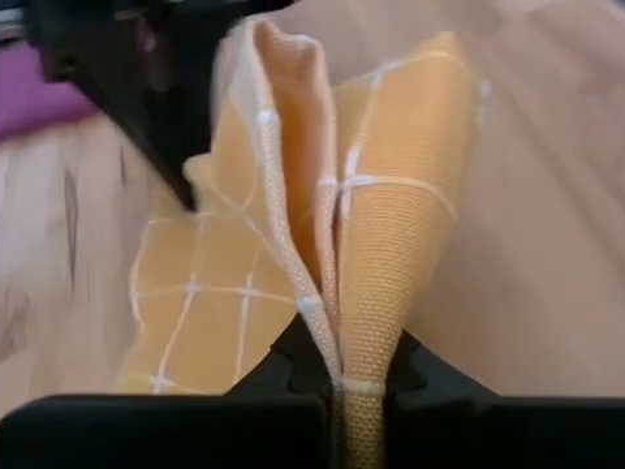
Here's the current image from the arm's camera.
[INFO] the orange grid towel near (366, 196) → the wooden table near (581, 222) length: 100 millimeters
[INFO] closer to viewer the orange grid towel near (366, 196) vs the wooden table near (581, 222): the orange grid towel
[INFO] depth of pixel (383, 47): 227 millimeters
[INFO] pixel (78, 156) depth from viewpoint: 280 millimeters
[INFO] depth reading for pixel (26, 59): 362 millimeters
[INFO] sensor-to-pixel (81, 147) distance: 284 millimeters
[INFO] closer to viewer pixel (400, 151) vs pixel (573, 375): pixel (400, 151)
[INFO] camera depth of pixel (46, 188): 276 millimeters
